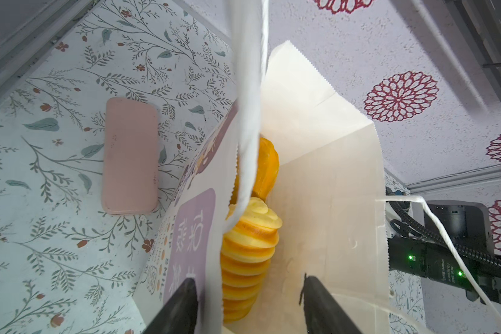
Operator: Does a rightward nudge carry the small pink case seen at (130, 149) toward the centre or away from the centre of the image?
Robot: toward the centre
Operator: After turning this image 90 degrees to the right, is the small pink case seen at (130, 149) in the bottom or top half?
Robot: top
